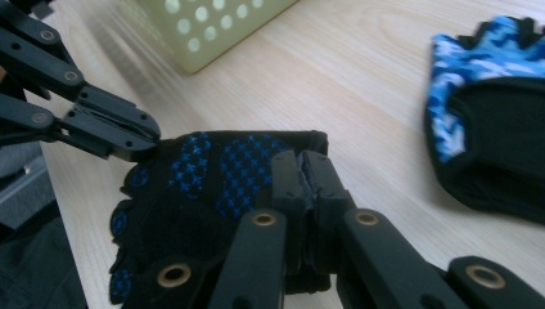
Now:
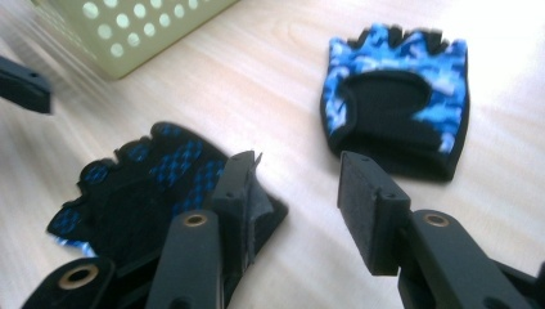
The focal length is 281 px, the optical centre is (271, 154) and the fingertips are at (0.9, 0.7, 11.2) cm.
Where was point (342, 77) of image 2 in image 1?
[454, 86]
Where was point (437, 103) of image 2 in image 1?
out of view
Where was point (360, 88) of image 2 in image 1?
[478, 100]
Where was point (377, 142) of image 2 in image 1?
[504, 175]
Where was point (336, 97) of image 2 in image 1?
[446, 111]
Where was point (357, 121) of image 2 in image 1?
[481, 148]
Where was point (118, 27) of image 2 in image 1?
[197, 21]
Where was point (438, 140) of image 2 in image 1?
out of view
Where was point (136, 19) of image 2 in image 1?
[215, 12]
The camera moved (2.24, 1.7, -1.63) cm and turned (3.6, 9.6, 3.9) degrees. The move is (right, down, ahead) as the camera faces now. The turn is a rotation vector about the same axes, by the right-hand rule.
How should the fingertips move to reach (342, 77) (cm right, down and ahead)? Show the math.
In image 1: (454, 86)
Lens distortion: small
Corrected for the turn = (454, 86) rotated by (-3.6, -9.6, -3.9) degrees = (387, 100)
Disparity in x = 387 - 342 = 45 px
Pixels from centre = 387 - 271 = 116 px
Depth = (focal length * move right - pixels from centre * move ahead) / disparity = (281 * 2.24 - 116 * (-1.63)) / 45 = (629.44 - (-189.08)) / 45 = 818.52 / 45 = 18.2 cm
Right of the camera = (x - centre x) * depth / focal length = (342 - 271) * 18.2 / 281 = 4.6 cm
Down from the camera = (y - centre y) * depth / focal length = (77 - 154) * 18.2 / 281 = -5.0 cm
Offset = (right, down, depth) - fingertips = (4.6, -5.0, 18.2) - (0.9, 0.7, 11.2) = (3.7, -5.7, 7.0) cm
Between the fingers? no
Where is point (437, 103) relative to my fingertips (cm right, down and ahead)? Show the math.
In image 1: out of view, so can't triangulate
Estimated depth ≈ 15.9 cm
Right of the camera = (x - centre x) * depth / focal length = (437 - 271) * 15.9 / 281 = 9.4 cm
Down from the camera = (y - centre y) * depth / focal length = (103 - 154) * 15.9 / 281 = -2.9 cm
Offset = (right, down, depth) - fingertips = (9.4, -2.9, 15.9) - (0.9, 0.7, 11.2) = (8.5, -3.6, 4.7) cm
Between the fingers? no
